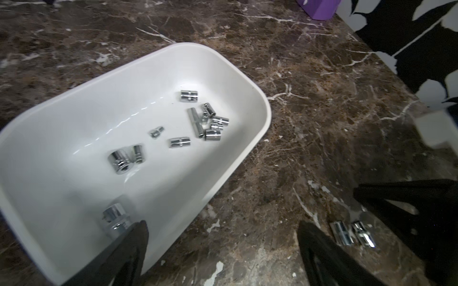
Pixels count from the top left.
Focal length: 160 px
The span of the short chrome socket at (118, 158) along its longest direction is 1.0 inches.
